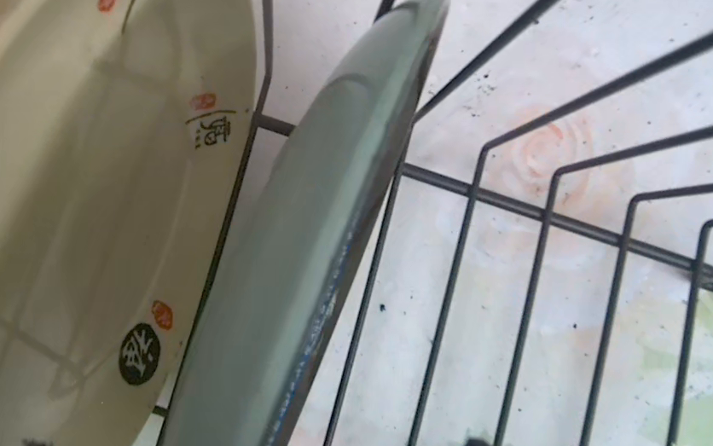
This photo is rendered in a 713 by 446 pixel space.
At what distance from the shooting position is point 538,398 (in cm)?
23.4

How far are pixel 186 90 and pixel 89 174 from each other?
0.151ft

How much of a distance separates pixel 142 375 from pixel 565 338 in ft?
0.506

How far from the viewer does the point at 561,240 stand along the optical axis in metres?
0.237

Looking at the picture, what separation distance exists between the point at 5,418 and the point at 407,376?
140 mm

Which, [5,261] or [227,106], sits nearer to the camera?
[5,261]

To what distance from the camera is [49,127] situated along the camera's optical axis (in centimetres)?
10.6

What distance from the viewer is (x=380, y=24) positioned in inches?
3.83

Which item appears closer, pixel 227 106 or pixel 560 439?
pixel 227 106

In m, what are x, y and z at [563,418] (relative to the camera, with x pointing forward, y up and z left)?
(0.235, -0.064, -0.072)

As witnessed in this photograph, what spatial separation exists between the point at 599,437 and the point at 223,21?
0.633ft

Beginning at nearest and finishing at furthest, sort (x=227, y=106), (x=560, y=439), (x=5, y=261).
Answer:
(x=5, y=261), (x=227, y=106), (x=560, y=439)

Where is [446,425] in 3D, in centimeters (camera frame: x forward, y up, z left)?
(22.8, -6.7, -3.0)

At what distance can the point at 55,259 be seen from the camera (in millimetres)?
130

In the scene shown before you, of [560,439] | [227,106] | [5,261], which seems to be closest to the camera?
[5,261]

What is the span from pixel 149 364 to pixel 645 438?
180 millimetres

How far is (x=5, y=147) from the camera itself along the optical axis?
9.3 centimetres

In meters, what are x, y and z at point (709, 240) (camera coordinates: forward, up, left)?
(0.246, -0.004, -0.130)

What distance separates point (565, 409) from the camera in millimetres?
235

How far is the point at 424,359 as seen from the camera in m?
0.227

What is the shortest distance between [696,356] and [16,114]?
0.244 metres

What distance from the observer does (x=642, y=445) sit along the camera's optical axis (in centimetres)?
23.9
